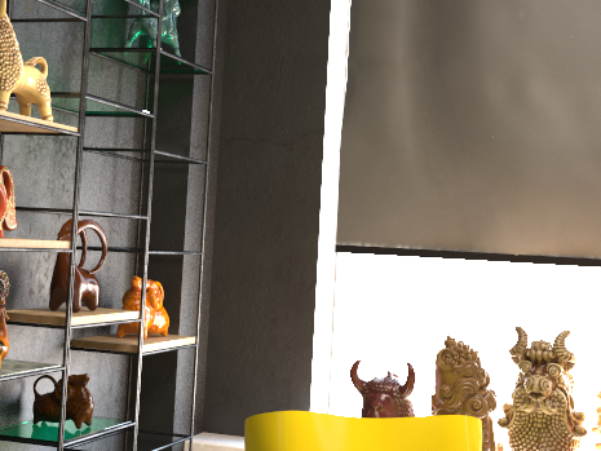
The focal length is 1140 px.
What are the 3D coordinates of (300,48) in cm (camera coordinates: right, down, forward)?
(0, -70, 449)

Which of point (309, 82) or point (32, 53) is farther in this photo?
point (309, 82)

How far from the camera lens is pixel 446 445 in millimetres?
3061

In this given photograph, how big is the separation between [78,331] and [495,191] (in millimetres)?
1588

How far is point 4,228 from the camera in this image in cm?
318

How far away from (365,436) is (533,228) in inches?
55.6

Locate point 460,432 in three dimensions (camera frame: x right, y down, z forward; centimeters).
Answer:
(42, 55, 307)

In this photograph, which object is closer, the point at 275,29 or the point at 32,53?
the point at 32,53

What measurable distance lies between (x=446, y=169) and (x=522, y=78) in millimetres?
440

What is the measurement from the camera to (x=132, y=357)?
4.31 metres

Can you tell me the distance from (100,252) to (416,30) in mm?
1472

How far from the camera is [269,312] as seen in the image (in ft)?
14.7

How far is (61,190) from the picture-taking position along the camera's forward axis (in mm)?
3742

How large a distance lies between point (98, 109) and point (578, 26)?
1.77 m

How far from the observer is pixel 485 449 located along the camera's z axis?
363 centimetres

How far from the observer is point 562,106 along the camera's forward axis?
13.7 feet

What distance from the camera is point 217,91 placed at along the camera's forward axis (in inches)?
179

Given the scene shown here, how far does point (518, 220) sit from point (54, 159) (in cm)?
169

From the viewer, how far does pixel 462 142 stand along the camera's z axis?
14.0 feet

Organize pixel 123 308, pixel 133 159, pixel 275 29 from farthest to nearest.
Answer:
pixel 275 29
pixel 133 159
pixel 123 308

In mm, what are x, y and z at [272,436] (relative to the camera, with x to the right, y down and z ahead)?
(-74, 543, 2981)

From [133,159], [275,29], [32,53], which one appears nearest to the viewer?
[32,53]
